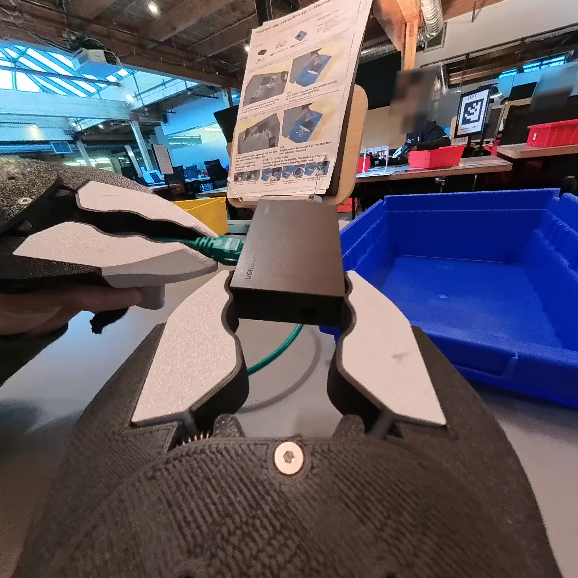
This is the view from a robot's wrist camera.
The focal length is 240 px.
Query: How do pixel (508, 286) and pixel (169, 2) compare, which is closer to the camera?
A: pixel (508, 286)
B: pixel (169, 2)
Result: A: pixel (508, 286)
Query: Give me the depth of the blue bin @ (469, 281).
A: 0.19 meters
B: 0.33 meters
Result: B: 0.33 meters
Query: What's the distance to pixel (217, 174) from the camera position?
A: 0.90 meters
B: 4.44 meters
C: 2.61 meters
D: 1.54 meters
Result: B: 4.44 meters
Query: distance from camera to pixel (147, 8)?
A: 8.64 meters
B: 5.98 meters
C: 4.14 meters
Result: C: 4.14 meters
